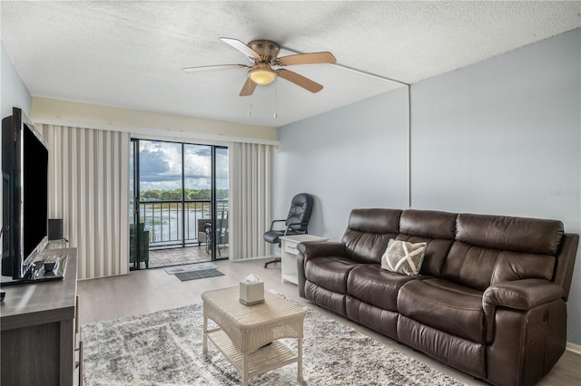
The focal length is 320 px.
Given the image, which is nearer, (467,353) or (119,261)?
(467,353)

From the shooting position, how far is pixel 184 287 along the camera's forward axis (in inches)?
162

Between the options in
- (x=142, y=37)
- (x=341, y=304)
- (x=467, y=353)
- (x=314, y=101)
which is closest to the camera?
(x=467, y=353)

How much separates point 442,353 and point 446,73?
105 inches

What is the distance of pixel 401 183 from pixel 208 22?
2.65 meters

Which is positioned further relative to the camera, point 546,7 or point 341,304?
point 341,304

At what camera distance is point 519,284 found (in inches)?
79.6

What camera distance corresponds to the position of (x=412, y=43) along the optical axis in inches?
105

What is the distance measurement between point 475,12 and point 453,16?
0.44 feet

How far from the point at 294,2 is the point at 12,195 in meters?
1.88

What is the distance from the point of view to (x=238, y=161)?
5.75 m

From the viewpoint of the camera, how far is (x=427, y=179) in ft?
11.6

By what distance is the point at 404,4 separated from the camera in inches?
83.6

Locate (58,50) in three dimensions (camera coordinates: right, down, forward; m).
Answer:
(-1.98, -1.22, 2.76)

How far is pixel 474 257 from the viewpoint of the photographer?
269 centimetres

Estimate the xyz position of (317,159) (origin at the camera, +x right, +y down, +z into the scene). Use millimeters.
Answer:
(427, -528, 5152)

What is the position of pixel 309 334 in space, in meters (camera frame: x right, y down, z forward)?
(0.16, 1.22, 2.77)

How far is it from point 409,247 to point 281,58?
1.98 metres

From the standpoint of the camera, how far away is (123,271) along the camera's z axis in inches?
185

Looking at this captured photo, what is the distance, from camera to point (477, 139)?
3.10 m

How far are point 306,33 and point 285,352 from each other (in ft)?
7.64

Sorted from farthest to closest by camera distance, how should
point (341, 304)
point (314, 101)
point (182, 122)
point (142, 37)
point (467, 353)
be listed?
point (182, 122), point (314, 101), point (341, 304), point (142, 37), point (467, 353)

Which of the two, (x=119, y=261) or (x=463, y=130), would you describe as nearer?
(x=463, y=130)
